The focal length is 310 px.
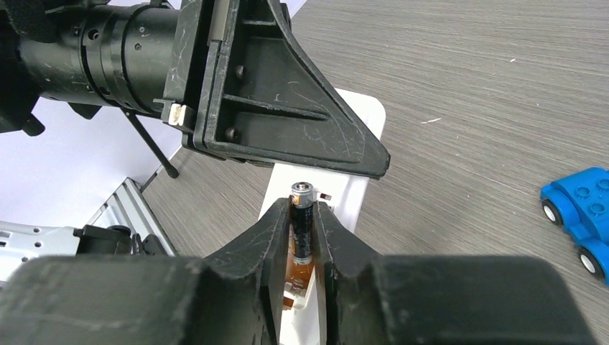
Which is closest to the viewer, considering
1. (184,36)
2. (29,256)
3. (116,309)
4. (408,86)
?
(116,309)

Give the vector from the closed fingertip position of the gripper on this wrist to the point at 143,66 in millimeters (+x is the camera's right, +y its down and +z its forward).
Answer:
(-78, -70, 5)

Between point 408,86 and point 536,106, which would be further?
point 408,86

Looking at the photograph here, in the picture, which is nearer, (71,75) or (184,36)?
(184,36)

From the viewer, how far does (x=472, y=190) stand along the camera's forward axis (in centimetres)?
33.4

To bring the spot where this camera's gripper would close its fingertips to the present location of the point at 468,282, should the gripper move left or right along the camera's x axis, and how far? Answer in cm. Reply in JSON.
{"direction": "right", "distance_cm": 2.1}

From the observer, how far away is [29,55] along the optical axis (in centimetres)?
16.3

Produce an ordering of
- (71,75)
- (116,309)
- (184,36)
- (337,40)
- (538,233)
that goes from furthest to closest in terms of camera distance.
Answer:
(337,40), (538,233), (71,75), (184,36), (116,309)

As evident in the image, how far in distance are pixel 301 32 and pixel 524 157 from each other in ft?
1.594

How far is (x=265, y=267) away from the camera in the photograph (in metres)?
0.079

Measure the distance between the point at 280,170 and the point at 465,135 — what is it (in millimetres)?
296

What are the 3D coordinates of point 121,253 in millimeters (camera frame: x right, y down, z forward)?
(-243, 105, 404)

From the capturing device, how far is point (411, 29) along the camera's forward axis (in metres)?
0.498

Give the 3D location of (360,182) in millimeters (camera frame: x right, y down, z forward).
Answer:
(27, 5, 154)

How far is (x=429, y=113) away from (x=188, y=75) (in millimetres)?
346

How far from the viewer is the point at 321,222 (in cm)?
11.3

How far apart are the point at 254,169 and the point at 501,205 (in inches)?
13.71

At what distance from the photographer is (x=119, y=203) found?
0.656m

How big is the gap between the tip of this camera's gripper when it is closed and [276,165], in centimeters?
2.5

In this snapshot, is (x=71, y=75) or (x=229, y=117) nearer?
(x=229, y=117)

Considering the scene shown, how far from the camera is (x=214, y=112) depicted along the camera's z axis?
0.441 feet

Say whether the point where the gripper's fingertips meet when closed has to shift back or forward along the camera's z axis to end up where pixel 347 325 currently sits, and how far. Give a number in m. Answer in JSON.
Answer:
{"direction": "back", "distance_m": 0.091}

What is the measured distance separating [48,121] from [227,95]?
608 mm

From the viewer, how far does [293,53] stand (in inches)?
5.79

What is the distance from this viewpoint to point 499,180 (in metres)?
0.326

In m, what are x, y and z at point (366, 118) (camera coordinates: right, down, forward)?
(0.030, -0.027, 0.154)

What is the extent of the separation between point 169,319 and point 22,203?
0.763 meters
